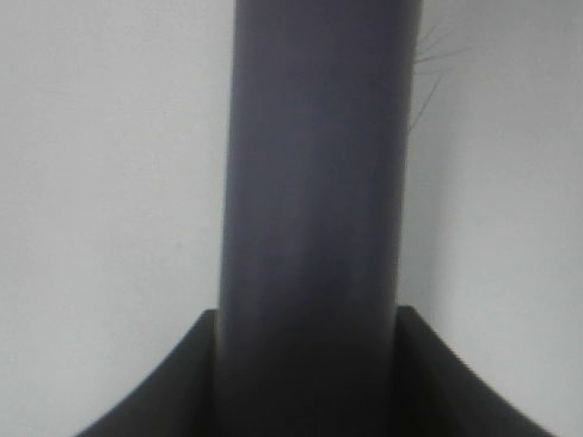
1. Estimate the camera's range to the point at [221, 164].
about 22.0 cm
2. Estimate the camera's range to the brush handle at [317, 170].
about 8.8 cm
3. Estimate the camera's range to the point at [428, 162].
about 21.9 cm
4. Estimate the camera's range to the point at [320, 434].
about 9.2 cm
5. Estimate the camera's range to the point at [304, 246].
about 8.9 cm
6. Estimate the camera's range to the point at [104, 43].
about 20.9 cm
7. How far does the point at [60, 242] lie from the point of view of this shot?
about 22.9 cm
